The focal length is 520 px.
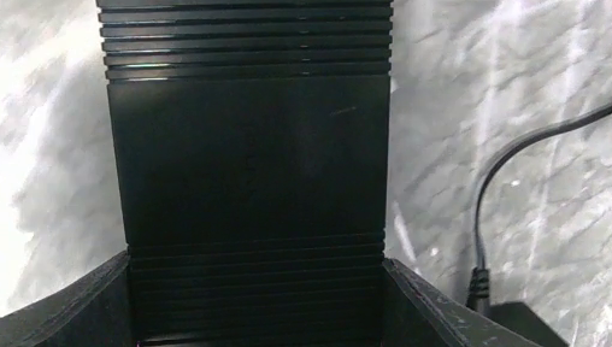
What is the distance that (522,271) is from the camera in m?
0.195

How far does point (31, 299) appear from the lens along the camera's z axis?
0.500ft

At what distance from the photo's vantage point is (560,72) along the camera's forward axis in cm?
17.5

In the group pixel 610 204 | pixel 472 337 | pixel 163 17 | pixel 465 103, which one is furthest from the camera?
pixel 610 204

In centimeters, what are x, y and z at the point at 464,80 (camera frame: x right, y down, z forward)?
(4.9, -2.9, 16.7)

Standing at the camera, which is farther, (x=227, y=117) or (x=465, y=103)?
(x=465, y=103)

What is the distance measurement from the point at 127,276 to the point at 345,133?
0.204ft

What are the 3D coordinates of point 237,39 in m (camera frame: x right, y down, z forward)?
(-0.015, -0.029, 0.114)

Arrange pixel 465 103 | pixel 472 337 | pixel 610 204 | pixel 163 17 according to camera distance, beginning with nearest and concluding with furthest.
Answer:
pixel 472 337, pixel 163 17, pixel 465 103, pixel 610 204

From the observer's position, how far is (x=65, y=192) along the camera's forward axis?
146mm

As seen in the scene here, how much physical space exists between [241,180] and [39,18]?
6.9 cm

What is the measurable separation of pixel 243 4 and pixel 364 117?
3.6cm

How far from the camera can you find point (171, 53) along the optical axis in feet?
0.370

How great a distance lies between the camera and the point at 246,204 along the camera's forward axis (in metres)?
0.123

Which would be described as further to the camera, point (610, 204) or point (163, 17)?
point (610, 204)

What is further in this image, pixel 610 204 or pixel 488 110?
pixel 610 204

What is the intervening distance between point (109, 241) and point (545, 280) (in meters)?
0.159

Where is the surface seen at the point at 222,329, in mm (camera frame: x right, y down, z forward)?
(-21, 40, 130)

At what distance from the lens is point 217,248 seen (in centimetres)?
12.5

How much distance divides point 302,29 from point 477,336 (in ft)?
0.234

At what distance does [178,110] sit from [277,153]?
0.080 feet

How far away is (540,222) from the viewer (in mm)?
190

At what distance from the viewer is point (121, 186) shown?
0.119 metres
